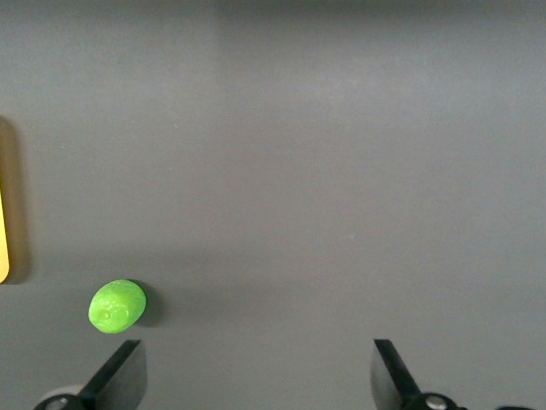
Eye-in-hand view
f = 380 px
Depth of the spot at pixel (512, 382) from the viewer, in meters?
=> 0.616 meters
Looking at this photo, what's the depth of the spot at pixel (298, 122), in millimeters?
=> 560 millimeters
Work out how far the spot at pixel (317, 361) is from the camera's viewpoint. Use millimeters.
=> 621 millimeters
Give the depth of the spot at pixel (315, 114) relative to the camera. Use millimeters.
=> 557 millimeters
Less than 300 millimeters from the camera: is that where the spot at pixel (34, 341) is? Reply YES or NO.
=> NO
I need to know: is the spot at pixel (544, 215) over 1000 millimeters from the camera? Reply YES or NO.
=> NO
